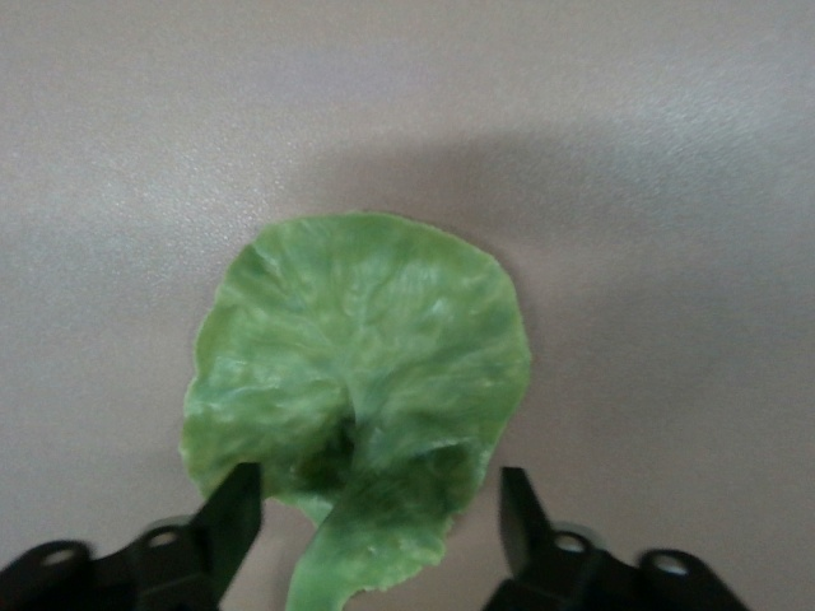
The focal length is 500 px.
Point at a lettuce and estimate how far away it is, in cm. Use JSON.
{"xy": [358, 383], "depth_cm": 15.2}
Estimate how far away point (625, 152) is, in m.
0.156
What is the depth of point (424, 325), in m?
0.149
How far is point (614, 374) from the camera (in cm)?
17.1
